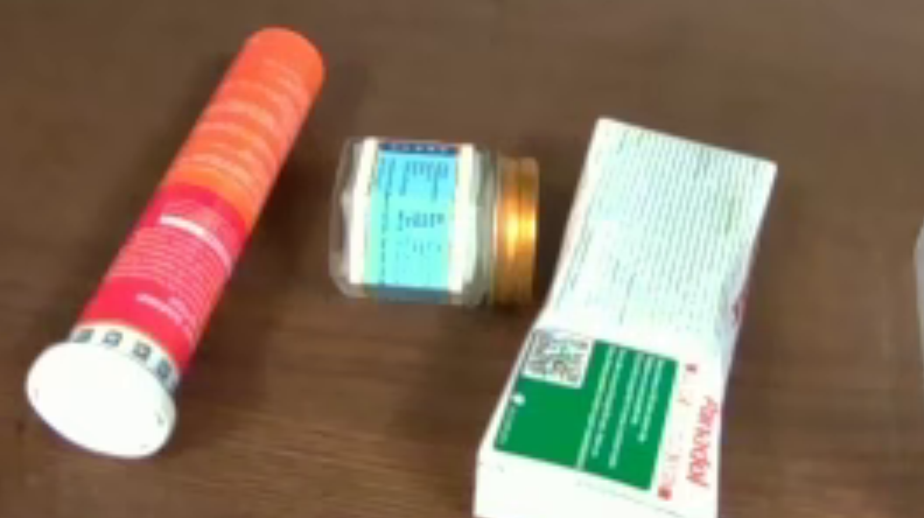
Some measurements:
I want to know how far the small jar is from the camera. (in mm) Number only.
284
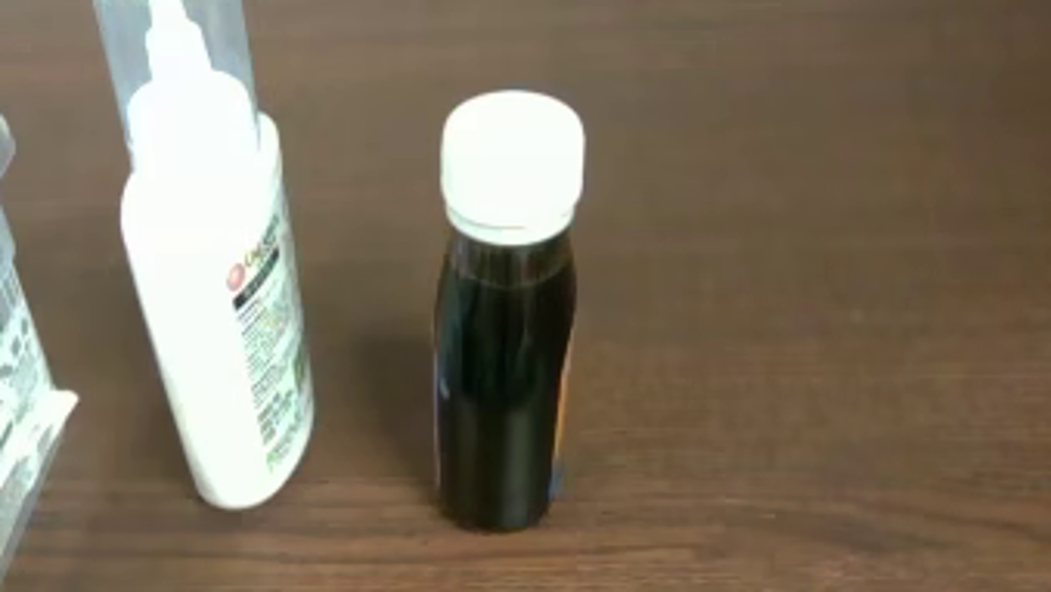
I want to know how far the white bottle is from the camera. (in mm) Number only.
218
